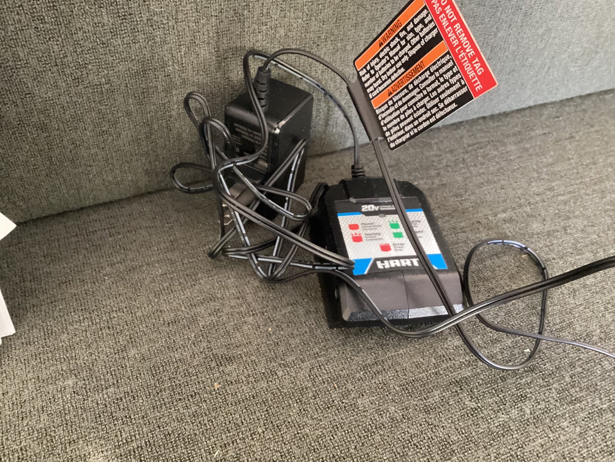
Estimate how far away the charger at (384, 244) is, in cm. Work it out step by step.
Edge pixels: (317, 275), (460, 275)
Actual span ≈ 7.7 cm
Span in pixels = 460 - 317 = 143 px
Focal length ≈ 550 px
Distance from the camera = focal length * actual span / span in pixels = 550 * 7.7 / 143 = 29.6 cm
